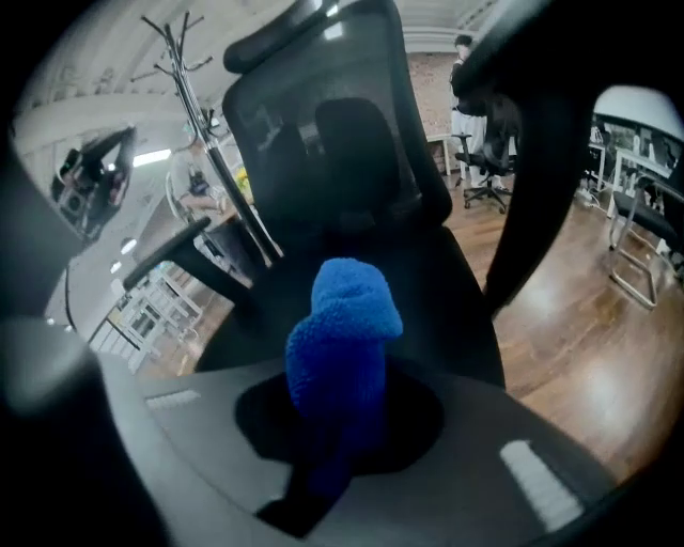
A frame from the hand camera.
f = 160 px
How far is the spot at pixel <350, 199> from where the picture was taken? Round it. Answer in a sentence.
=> The spot at pixel <350, 199> sits 33 cm from the camera.
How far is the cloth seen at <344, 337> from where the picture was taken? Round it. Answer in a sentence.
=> The cloth seen at <344, 337> sits 6 cm from the camera.
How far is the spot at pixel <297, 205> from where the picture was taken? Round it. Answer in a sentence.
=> The spot at pixel <297, 205> sits 36 cm from the camera.
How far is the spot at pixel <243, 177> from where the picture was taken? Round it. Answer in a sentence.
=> The spot at pixel <243, 177> sits 67 cm from the camera.
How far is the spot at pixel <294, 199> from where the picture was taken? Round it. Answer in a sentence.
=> The spot at pixel <294, 199> sits 35 cm from the camera.
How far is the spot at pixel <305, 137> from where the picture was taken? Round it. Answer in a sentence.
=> The spot at pixel <305, 137> sits 26 cm from the camera.
